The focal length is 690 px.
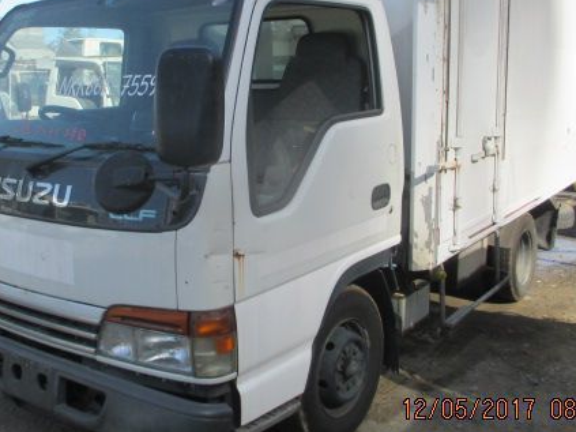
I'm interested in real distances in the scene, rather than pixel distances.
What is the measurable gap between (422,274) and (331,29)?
160 cm

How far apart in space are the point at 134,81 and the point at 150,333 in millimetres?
1025

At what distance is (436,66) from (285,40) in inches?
36.4

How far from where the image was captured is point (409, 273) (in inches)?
158

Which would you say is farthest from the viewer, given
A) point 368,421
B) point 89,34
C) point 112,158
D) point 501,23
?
point 501,23

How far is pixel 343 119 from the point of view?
10.3 feet

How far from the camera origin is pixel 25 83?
124 inches

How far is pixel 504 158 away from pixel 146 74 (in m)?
2.82

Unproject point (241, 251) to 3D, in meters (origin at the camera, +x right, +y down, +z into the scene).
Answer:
(-0.17, 0.13, 2.55)

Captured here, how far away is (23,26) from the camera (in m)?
3.29

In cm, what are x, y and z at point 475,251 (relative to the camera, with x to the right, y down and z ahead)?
(127, 24, 484)

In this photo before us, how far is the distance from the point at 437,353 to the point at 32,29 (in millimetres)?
3240

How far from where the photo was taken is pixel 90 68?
9.94ft

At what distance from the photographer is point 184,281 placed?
244 centimetres

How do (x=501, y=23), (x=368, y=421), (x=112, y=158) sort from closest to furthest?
(x=112, y=158) → (x=368, y=421) → (x=501, y=23)

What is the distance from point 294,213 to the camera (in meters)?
2.81

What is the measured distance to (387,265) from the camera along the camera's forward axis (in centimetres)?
357

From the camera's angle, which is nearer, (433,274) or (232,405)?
(232,405)

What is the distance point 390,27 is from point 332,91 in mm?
628

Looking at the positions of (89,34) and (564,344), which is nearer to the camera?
(89,34)

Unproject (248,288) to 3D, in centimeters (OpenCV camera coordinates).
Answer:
(-15, 27, 261)

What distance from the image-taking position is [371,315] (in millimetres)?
3514

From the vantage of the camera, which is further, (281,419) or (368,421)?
(368,421)
